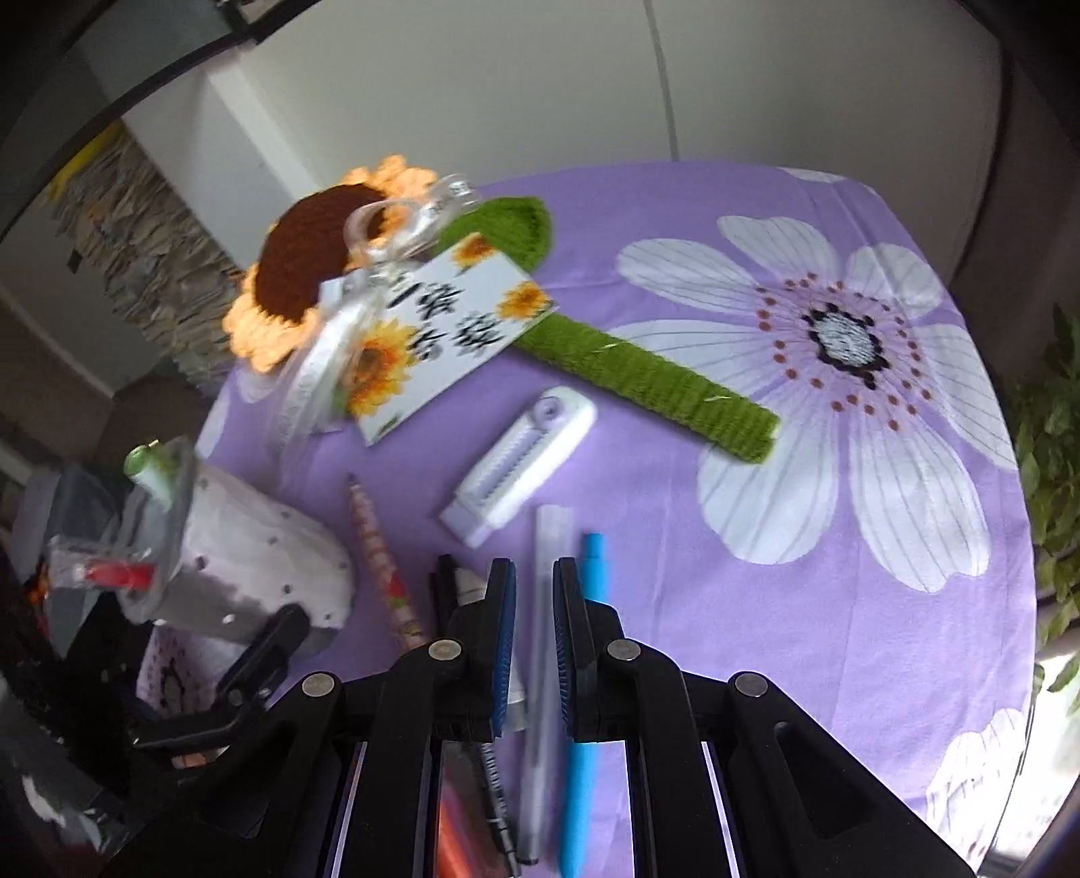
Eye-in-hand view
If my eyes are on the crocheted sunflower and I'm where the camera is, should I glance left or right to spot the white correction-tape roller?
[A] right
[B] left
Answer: A
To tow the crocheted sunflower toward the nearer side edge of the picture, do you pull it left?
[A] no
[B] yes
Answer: B
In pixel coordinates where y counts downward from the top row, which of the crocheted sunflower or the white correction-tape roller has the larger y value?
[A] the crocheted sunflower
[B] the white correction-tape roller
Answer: B
